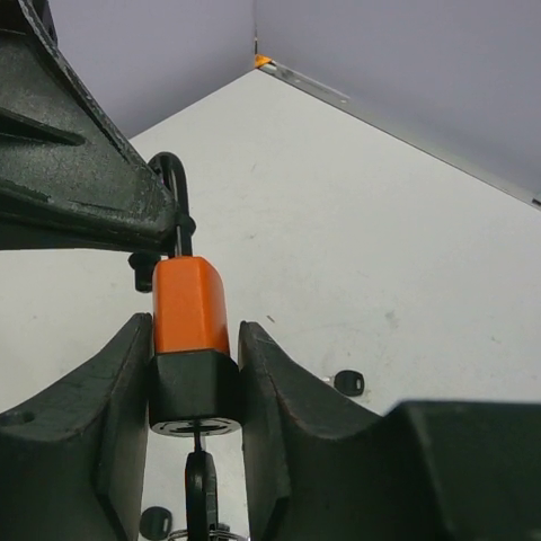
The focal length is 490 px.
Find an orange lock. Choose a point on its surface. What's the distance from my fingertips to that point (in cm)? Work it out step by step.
Where the fingertips would meet: pixel (196, 329), depth ≈ 14.9 cm
Orange lock: pixel (187, 284), depth ≈ 13.0 cm
Forward = object depth - fingertip depth = 13.0 - 14.9 = -1.9 cm
Right of the fingertips ≈ -0.2 cm
Down from the fingertips ≈ -1.4 cm
Distance = √(forward² + right² + down²) = √((-1.9)² + (-0.2)² + (-1.4)²) = 2.4 cm
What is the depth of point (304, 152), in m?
0.710
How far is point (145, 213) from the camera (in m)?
0.131
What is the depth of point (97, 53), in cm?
70.6
